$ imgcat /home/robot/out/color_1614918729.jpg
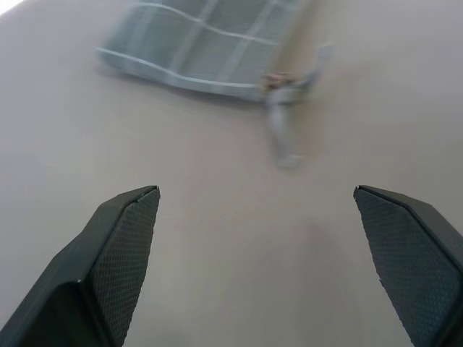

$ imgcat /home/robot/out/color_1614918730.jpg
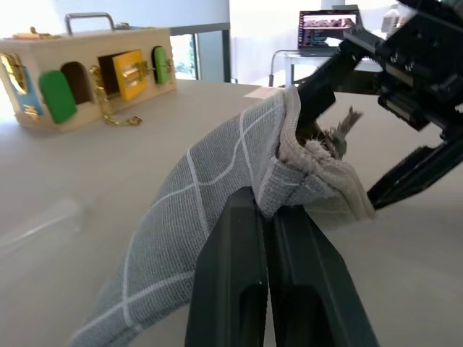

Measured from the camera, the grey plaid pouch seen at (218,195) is 4.2 inches away.
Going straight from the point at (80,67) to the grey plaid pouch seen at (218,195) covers 17.9 inches.
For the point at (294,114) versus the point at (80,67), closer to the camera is the point at (294,114).
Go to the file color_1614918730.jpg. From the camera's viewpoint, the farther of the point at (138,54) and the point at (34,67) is the point at (138,54).
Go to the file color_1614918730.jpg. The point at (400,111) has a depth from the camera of 7.0 inches.
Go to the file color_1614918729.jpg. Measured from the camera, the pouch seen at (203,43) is 7.4 inches away.
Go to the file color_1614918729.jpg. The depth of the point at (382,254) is 3.4 inches.
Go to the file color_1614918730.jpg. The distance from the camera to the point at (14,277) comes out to 7.4 inches.
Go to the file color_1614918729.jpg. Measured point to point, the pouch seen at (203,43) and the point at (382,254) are 6.4 inches apart.
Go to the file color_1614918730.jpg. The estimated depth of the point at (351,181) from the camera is 3.1 inches.
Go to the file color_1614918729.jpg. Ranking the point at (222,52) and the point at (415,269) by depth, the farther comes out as the point at (222,52).
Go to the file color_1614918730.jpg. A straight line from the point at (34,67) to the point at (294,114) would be 17.7 inches long.
